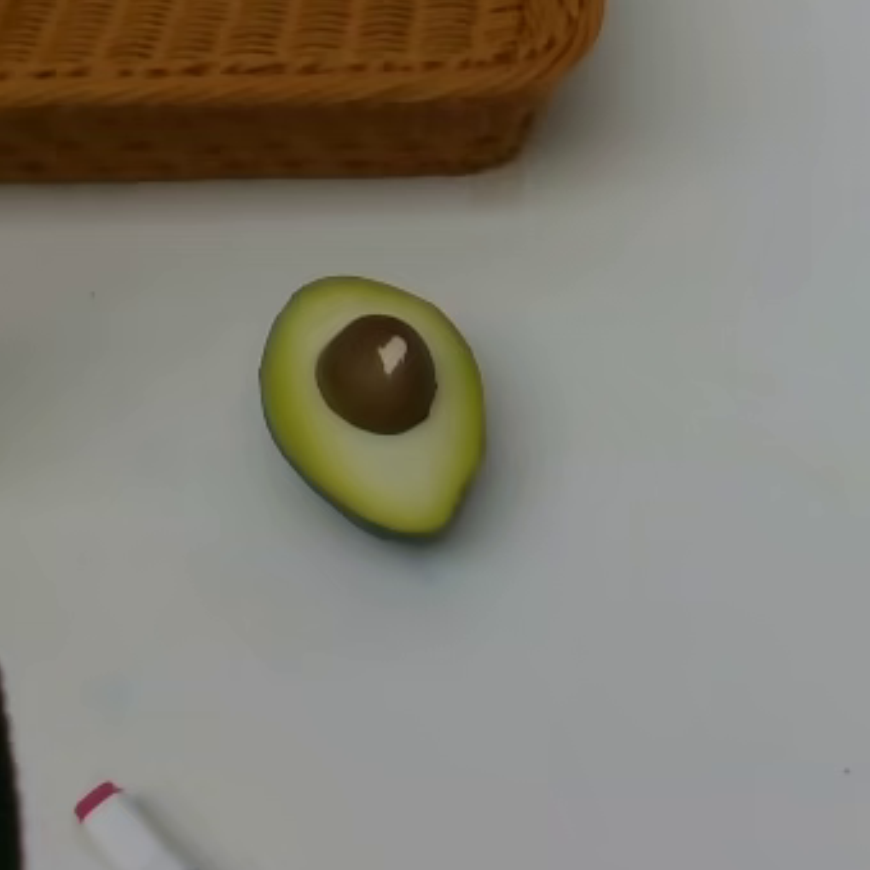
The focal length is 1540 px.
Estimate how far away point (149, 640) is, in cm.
44.0
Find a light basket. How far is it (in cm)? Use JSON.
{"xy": [193, 121], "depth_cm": 53.1}
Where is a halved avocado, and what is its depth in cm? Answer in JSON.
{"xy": [377, 403], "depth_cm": 44.0}
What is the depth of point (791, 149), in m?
0.566
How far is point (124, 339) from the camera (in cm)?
52.3
